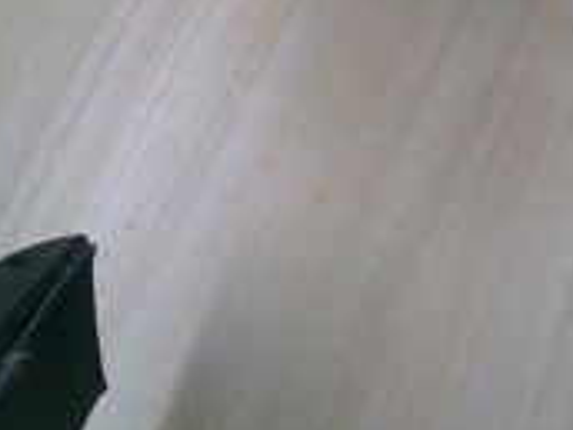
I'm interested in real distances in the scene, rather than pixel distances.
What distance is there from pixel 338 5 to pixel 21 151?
3.19 inches

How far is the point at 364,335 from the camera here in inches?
5.89

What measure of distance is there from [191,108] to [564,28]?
0.094 metres

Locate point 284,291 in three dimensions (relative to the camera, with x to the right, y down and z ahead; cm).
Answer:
(0.0, 1.6, 15.1)

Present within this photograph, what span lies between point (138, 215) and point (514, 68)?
3.73 inches

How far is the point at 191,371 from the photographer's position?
145 millimetres

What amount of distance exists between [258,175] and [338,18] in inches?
1.77

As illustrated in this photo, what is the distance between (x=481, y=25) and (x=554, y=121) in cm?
3.0

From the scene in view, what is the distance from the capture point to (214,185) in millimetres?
158

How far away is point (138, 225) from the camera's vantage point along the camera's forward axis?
0.506 ft

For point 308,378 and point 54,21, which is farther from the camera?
point 54,21

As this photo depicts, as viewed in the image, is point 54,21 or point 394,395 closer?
point 394,395

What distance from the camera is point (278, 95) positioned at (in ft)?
0.546

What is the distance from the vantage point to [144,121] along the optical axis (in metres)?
0.162

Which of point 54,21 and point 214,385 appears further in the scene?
point 54,21

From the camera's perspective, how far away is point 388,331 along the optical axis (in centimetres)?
15.0

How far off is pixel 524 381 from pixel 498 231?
33 mm

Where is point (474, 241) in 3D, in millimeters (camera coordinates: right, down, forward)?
(41, 6, 158)

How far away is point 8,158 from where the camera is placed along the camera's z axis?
15.7 centimetres

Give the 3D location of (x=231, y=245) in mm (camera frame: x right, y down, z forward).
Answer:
(-12, 6, 154)

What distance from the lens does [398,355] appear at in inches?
5.85
